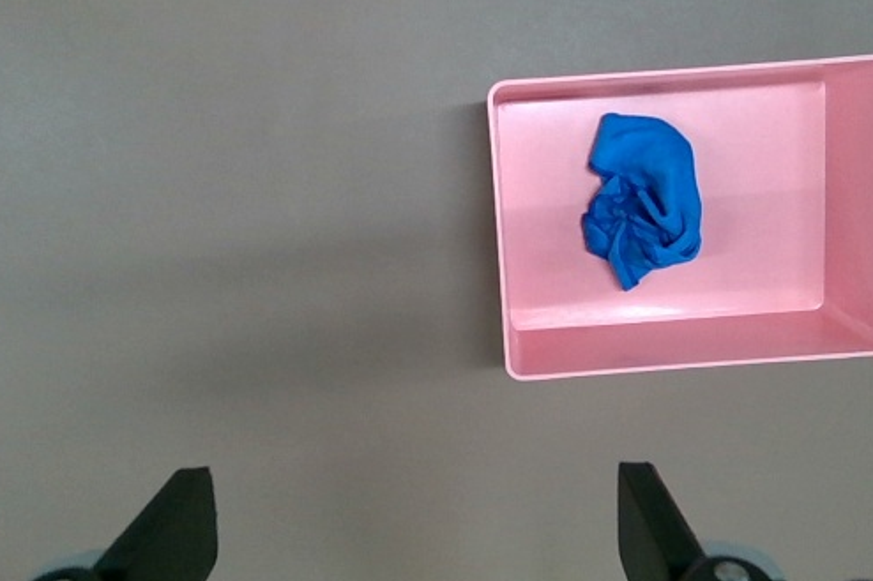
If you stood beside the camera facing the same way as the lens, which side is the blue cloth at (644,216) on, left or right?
right
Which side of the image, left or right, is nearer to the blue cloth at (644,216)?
right
